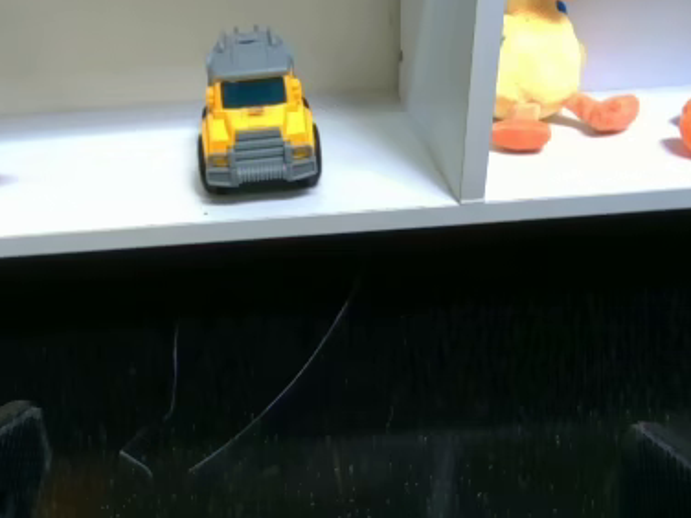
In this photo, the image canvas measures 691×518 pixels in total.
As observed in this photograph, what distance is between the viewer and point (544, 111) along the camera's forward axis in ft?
1.188

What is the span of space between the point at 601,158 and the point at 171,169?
0.808 ft

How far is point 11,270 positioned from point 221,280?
165 mm

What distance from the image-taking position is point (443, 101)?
32.0 centimetres

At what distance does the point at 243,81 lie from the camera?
319 millimetres

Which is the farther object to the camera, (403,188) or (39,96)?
(39,96)

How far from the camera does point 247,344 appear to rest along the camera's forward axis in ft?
1.183

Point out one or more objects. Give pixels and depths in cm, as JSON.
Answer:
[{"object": "black mat", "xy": [462, 359], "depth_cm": 34.7}, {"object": "yellow truck", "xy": [258, 114], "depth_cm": 30.5}, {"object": "yellow duck", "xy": [554, 46], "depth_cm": 35.0}]

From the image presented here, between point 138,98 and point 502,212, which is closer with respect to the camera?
point 502,212

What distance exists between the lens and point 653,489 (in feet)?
0.294

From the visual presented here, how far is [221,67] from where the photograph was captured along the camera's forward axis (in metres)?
0.324

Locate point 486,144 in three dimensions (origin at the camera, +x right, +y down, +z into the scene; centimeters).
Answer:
(6.7, -5.5, 29.4)

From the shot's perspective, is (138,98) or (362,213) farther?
(138,98)

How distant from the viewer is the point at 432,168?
0.342m

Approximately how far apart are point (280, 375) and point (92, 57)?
10.87 inches

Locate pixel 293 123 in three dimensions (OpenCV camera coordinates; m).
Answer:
(-0.027, -0.069, 0.304)

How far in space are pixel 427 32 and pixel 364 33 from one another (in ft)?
0.334

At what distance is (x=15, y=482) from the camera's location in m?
0.087
